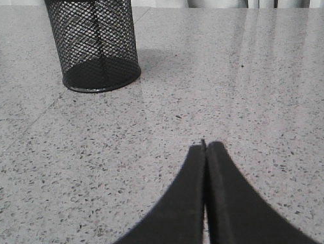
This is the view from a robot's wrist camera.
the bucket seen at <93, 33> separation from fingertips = 224 mm
